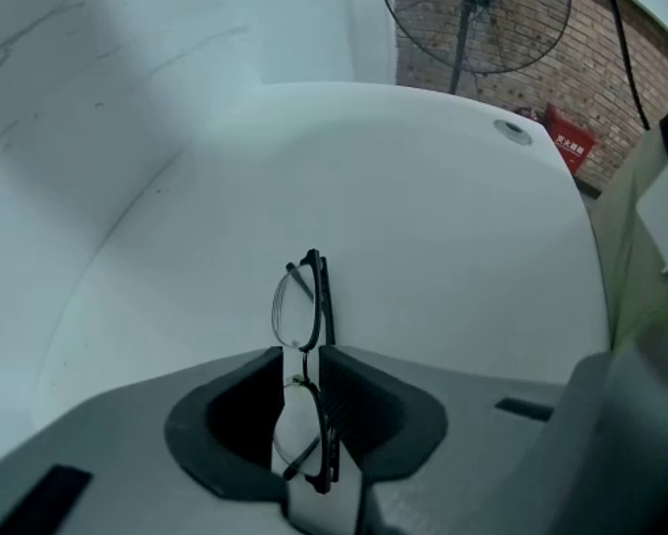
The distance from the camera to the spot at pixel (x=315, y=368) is 6 in.
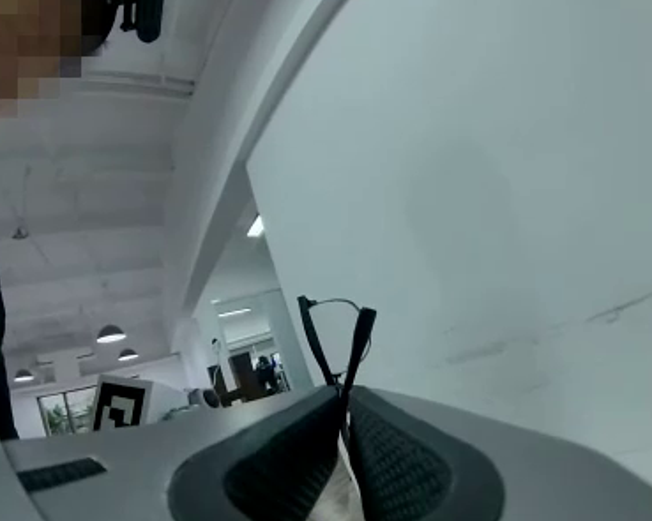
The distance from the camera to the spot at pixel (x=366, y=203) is 28 in.
